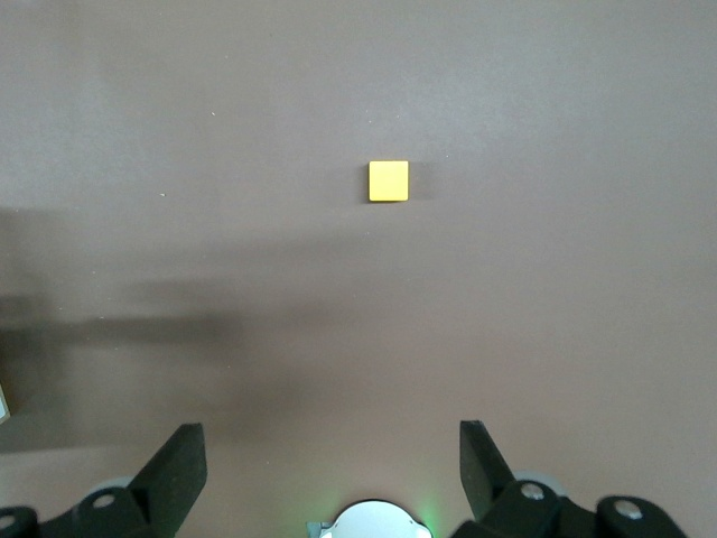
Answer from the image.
**Current distance from fingertips to the block?
1: 432 mm 2: 282 mm 3: 120 mm 4: 184 mm**
1

